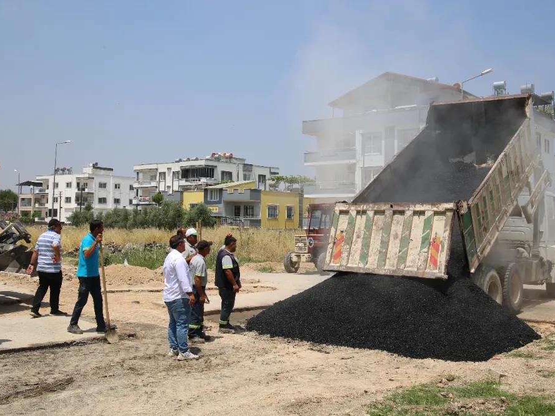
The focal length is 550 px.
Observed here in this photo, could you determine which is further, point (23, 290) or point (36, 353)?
point (23, 290)

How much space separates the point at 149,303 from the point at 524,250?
7.87 m

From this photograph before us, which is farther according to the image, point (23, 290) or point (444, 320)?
point (23, 290)

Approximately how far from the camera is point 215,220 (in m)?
47.9

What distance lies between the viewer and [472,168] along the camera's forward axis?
432 inches

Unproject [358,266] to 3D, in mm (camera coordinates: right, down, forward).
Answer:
(1286, 928, 8643)

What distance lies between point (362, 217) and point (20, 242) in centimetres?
1759

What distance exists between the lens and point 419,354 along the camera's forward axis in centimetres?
694

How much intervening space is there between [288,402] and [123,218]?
139ft

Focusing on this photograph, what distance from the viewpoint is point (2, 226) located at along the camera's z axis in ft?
35.7

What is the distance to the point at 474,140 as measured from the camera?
467 inches

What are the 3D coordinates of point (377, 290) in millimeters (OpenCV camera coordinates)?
(1493, 1231, 8147)

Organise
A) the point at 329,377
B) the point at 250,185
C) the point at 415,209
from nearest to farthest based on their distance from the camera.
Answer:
the point at 329,377
the point at 415,209
the point at 250,185

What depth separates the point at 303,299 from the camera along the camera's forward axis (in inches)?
339

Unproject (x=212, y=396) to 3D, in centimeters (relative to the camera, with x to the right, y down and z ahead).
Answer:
(-62, 183, 528)

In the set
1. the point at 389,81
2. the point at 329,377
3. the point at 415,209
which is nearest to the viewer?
the point at 329,377

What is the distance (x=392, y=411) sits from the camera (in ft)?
15.4

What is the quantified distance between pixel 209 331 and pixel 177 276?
2.09 meters

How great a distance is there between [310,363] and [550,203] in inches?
344

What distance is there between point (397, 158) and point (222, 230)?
67.2ft

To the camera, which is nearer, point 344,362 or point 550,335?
point 344,362

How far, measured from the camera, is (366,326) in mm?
7640

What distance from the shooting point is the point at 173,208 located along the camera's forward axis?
135ft
